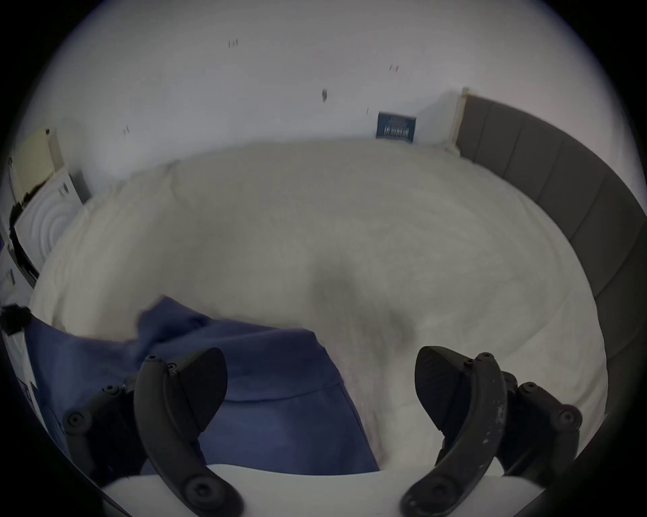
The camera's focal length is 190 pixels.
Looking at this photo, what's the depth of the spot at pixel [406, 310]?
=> 0.168 m.
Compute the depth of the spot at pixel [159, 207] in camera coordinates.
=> 0.307 m.
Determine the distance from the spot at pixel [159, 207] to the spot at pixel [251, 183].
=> 0.219 m.
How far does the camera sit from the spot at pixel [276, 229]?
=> 0.246 m.
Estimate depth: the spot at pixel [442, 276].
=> 0.192 m.
